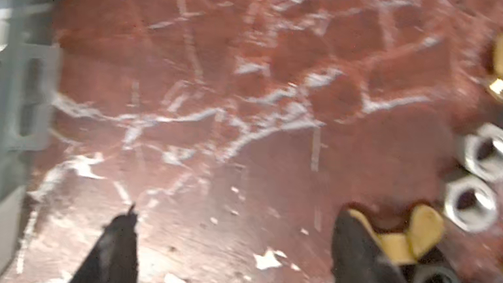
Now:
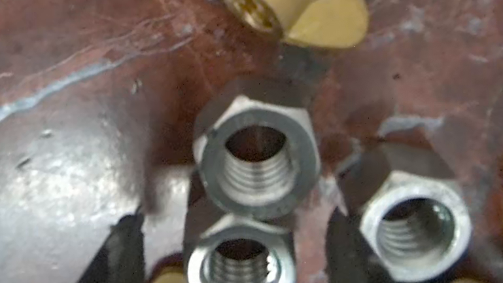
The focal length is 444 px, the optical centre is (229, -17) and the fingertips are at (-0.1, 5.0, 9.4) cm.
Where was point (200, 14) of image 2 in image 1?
[469, 87]
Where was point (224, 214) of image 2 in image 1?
[469, 176]
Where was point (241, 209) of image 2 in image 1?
[479, 177]
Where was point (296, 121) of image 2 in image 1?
out of view
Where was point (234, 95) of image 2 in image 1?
[481, 124]
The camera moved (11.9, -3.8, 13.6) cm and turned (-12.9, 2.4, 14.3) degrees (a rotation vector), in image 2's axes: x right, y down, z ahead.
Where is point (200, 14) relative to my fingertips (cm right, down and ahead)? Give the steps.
Match in image 1: (469, 87)
Lens distortion: small
With the camera's turn undone = (469, 87) rotated by (12.9, -2.4, -14.3) degrees = (448, -73)
Shift in x = 448 − 200 = 248 px
Pixels from centre = 448 − 229 = 219 px
Depth = (focal length × move right − pixels from centre × move ahead) ÷ shift = (444 × 11.9 − 219 × 13.6) ÷ 248 = (5283.6 − 2978.4) ÷ 248 = 2305.2 ÷ 248 = 9.3 cm
Right of the camera = (x − centre x) × depth ÷ focal length = (200 − 229) × 9.3 ÷ 444 = -0.6 cm
Down from the camera = (y − centre y) × depth ÷ focal length = (14 − (-17)) × 9.3 ÷ 444 = 0.6 cm
From the fingertips = (right, down, depth) − fingertips = (-0.6, 0.6, 9.3) − (-0.1, 5.0, 9.4) = (-0.5, -4.4, -0.1) cm
Is that point where the fingertips would close? no
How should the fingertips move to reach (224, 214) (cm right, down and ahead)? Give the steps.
Match in image 1: (469, 176)
Lens distortion: small
With the camera's turn undone = (469, 176) rotated by (12.9, -2.4, -14.3) degrees = (459, 8)
Shift in x = 459 − 224 = 235 px
Pixels from centre = 459 − 229 = 230 px
Depth = (focal length × move right − pixels from centre × move ahead) ÷ shift = (444 × 11.9 − 230 × 13.6) ÷ 235 = (5283.6 − 3128) ÷ 235 = 2155.6 ÷ 235 = 9.2 cm
Right of the camera ≈ -0.1 cm
Down from the camera ≈ 4.5 cm
From the fingertips = (right, down, depth) − fingertips = (-0.1, 4.5, 9.2) − (-0.1, 5.0, 9.4) = (0.0, -0.5, -0.2) cm
Is that point where the fingertips would close? yes
